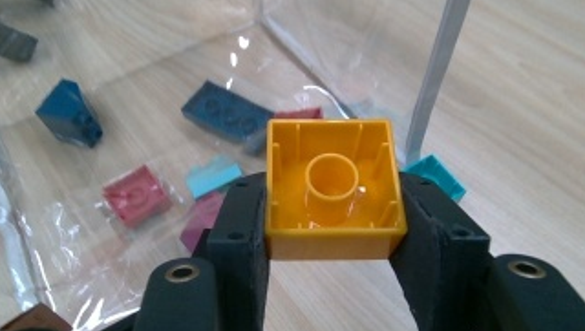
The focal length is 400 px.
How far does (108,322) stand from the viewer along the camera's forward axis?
0.22 m

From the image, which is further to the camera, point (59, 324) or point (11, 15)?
point (11, 15)

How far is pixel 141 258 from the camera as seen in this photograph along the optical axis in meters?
0.24

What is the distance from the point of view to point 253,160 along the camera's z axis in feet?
0.91

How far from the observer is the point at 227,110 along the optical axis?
28.3 centimetres

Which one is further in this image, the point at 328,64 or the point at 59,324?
the point at 328,64

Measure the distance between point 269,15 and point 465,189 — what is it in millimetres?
228

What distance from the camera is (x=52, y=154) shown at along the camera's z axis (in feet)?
0.95

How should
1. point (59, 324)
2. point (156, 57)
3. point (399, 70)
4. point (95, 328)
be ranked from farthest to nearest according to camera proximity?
point (156, 57) > point (399, 70) > point (95, 328) > point (59, 324)

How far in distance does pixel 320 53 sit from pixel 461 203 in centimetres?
16.5

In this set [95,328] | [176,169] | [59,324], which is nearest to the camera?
[59,324]

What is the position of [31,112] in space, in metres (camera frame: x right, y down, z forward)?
(-0.205, -0.042, 0.314)

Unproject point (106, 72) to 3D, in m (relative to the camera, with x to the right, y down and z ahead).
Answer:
(-0.155, -0.078, 0.334)

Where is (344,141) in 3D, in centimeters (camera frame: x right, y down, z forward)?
(1.4, -0.6, 10.4)

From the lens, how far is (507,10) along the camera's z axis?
0.35 m

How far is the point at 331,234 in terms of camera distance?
8.6cm

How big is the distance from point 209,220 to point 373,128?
0.14 meters

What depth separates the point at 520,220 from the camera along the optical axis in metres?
0.24

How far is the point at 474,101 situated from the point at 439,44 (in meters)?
0.13

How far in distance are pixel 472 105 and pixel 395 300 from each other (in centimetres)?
16.0

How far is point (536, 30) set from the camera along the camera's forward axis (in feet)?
1.10

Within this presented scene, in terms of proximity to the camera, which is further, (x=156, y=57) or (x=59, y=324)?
(x=156, y=57)
